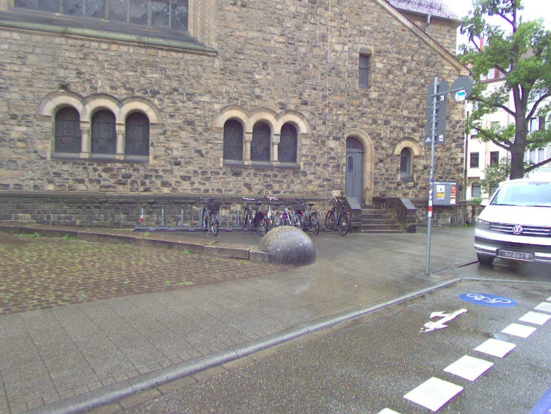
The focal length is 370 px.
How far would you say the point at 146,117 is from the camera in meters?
12.4

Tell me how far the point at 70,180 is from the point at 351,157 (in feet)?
34.6

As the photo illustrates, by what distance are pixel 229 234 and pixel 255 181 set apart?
259 cm

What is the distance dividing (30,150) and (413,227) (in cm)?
1284

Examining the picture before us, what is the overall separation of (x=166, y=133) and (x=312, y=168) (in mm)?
5303

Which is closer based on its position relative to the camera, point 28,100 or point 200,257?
point 200,257

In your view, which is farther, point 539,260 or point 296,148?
point 296,148

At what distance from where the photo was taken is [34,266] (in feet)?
19.8

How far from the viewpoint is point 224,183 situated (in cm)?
1281

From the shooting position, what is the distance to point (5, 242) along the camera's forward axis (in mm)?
7869

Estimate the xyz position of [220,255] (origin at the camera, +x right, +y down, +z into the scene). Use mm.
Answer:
(-1185, 997, 7992)

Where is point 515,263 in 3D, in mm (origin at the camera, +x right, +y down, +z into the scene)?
(4706, 1063, 7506)

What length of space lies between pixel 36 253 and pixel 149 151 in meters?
5.63

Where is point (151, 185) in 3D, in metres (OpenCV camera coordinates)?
(-4.05, -0.67, 12.09)

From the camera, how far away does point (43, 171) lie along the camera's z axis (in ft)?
36.4

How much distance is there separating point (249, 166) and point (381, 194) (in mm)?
6154

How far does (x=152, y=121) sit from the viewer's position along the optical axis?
39.5 feet

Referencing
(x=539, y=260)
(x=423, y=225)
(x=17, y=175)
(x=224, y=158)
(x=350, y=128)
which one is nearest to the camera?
(x=539, y=260)

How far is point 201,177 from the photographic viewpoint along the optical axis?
12.6m

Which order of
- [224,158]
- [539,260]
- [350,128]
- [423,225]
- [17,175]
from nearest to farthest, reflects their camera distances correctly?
[539,260]
[17,175]
[224,158]
[350,128]
[423,225]

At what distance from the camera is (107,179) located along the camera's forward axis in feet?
38.1

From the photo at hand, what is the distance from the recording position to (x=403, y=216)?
550 inches

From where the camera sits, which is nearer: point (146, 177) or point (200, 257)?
point (200, 257)
